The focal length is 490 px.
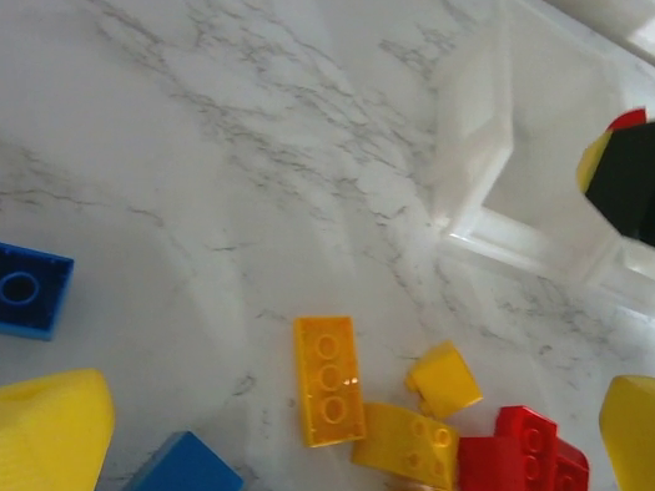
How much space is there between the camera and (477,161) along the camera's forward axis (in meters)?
0.29

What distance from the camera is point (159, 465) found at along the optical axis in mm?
187

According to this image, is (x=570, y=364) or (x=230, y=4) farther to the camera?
(x=570, y=364)

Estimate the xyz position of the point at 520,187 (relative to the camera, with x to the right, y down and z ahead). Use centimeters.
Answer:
(15.9, -4.8, 39.3)

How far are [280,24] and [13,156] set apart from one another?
188 mm

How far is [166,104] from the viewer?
0.27 meters

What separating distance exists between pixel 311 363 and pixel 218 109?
0.510 feet

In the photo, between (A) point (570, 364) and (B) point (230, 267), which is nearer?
(B) point (230, 267)

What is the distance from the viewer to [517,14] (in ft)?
1.11

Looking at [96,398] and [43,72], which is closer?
[96,398]

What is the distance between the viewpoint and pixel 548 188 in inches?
15.19

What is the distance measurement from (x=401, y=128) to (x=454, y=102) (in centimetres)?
4.4

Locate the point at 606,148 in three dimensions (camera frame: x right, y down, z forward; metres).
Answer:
(0.139, -0.048, 0.234)

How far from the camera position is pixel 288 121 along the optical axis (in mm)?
309

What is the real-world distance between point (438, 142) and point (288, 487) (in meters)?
0.25

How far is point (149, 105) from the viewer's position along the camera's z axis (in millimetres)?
269

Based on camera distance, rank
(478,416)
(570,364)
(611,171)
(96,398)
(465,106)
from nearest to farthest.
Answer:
(96,398) → (611,171) → (478,416) → (465,106) → (570,364)

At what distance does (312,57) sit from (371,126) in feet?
0.20

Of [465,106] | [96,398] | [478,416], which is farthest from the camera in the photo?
[465,106]

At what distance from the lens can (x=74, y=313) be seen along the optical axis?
220 mm

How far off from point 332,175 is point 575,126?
0.21 m

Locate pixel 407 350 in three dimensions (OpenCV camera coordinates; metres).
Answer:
(0.048, 0.064, 0.293)

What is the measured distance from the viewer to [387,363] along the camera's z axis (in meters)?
0.28
